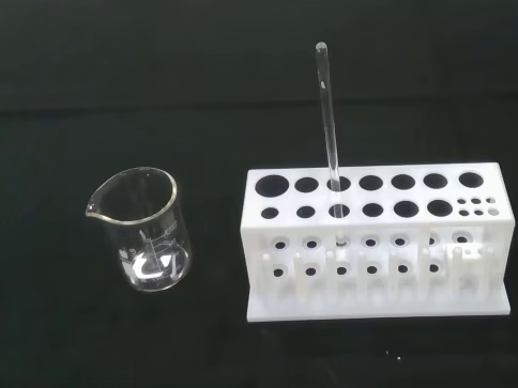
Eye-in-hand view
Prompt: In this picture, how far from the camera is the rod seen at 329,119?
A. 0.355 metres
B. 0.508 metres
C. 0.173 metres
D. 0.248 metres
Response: B

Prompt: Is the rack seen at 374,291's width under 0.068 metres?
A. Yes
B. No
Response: B

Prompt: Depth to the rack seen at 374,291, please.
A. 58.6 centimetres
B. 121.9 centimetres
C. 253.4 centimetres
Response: A

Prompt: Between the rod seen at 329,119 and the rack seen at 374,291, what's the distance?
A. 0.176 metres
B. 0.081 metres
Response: A

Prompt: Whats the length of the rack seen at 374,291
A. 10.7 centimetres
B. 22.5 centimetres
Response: B

